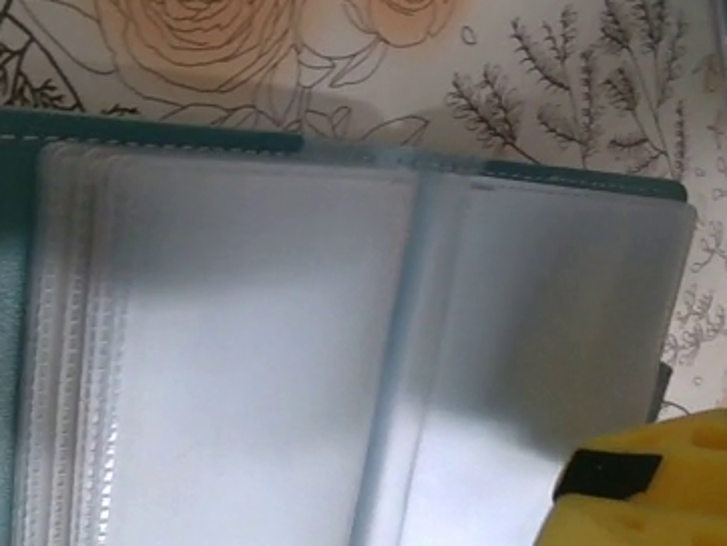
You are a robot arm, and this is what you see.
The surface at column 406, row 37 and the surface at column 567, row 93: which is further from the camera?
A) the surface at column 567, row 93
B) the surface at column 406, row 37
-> A)
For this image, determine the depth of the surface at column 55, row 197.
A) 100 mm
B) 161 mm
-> A)
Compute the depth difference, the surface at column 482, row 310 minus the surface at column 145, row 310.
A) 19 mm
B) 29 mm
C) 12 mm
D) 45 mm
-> D)
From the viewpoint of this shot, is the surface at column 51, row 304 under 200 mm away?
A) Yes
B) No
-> A)
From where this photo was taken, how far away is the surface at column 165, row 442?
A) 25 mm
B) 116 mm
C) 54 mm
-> B)
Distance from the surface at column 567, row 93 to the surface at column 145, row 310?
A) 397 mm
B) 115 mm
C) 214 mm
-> B)
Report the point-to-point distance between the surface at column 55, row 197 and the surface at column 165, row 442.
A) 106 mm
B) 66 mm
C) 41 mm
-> C)
